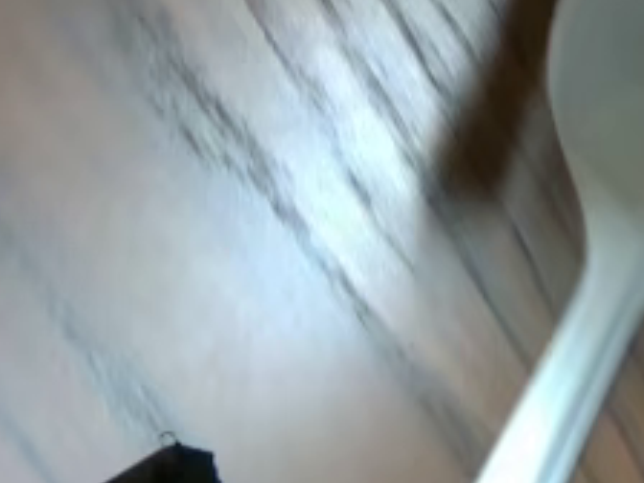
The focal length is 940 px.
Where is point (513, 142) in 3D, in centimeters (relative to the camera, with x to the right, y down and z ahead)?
(2.3, -1.2, 11.3)

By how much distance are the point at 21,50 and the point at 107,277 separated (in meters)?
0.034

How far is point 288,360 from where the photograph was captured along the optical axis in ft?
0.464

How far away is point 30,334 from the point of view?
0.156 meters

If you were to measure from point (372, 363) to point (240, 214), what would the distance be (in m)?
0.028

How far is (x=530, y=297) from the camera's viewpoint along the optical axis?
0.401 ft

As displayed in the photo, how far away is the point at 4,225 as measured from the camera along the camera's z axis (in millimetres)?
148

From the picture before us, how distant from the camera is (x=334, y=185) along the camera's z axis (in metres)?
0.125

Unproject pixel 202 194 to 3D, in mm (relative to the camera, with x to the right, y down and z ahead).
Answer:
(-15, -7, 133)

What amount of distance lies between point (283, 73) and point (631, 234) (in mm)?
48

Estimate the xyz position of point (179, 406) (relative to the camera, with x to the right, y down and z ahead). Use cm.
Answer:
(-2.0, 2.5, 15.3)

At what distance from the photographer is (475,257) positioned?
12.3cm

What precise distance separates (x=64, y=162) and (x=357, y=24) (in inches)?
1.90

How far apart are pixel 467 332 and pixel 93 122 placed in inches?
2.25

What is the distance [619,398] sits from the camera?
4.91 inches

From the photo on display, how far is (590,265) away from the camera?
0.115 m

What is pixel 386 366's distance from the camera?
136mm
